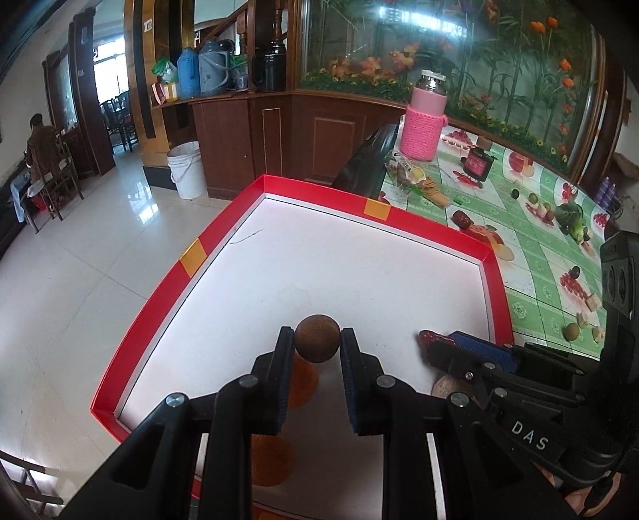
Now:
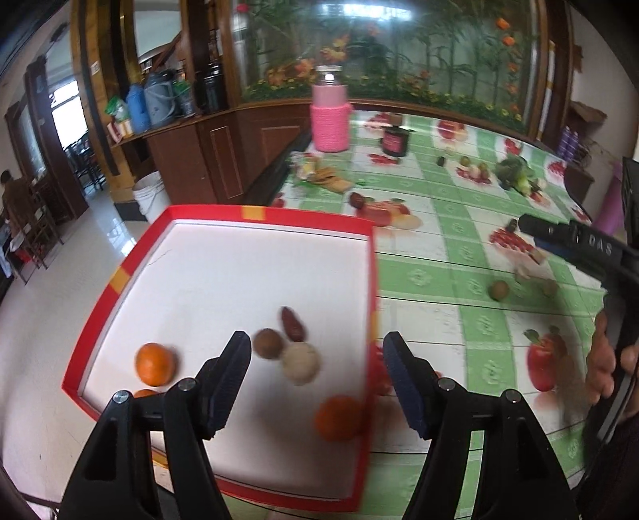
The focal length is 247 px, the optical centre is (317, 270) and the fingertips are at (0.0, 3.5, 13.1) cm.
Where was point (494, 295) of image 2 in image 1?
[567, 336]
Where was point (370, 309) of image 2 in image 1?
[497, 338]
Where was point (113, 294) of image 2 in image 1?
[183, 274]
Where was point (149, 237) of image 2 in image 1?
[236, 208]
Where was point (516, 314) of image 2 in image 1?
[579, 355]
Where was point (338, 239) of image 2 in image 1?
[455, 259]
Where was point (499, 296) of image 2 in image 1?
[572, 337]
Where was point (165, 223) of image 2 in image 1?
[255, 194]
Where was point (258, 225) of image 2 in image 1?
[376, 224]
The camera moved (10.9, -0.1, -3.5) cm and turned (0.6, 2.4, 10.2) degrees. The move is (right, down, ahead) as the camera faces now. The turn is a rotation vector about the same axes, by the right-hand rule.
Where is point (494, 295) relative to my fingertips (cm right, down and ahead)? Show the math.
In image 1: (567, 336)
Lens distortion: too large to triangulate
Estimated depth ≈ 21.0 cm
Right of the camera ≈ 18.6 cm
Down from the camera ≈ 2.7 cm
Offset = (right, down, depth) - fingertips = (18.6, 2.7, 21.0) - (0.0, 3.5, 13.1) = (18.6, -0.8, 7.9) cm
Between the fingers? no
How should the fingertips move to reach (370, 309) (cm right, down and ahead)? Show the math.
In image 1: (497, 338)
Lens distortion: too large to triangulate
Estimated depth ≈ 20.3 cm
Right of the camera ≈ 4.5 cm
Down from the camera ≈ 3.3 cm
Offset = (right, down, depth) - fingertips = (4.5, 3.3, 20.3) - (0.0, 3.5, 13.1) = (4.5, -0.2, 7.2) cm
Between the fingers? no
